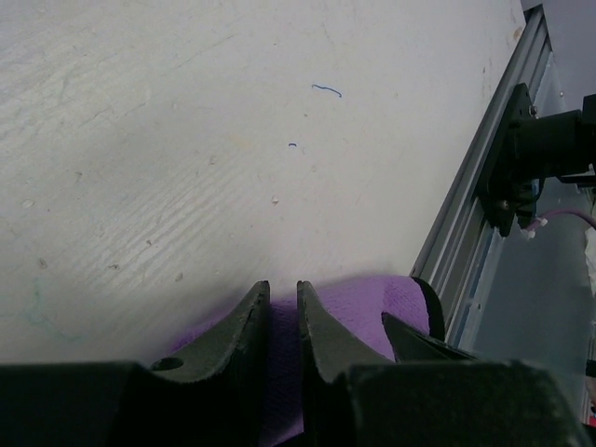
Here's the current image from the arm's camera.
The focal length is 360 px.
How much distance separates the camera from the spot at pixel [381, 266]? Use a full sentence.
In this image, the depth of the spot at pixel [381, 266] is roughly 22.9 cm.
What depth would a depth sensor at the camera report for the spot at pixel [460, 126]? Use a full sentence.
The camera sees the spot at pixel [460, 126] at a depth of 32.4 cm.
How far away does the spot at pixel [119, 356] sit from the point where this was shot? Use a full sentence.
As far as I can tell, the spot at pixel [119, 356] is 12.1 cm from the camera.
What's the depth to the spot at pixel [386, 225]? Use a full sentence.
The camera depth at the spot at pixel [386, 225] is 23.5 cm.
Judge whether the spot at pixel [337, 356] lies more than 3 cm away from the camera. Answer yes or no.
Yes
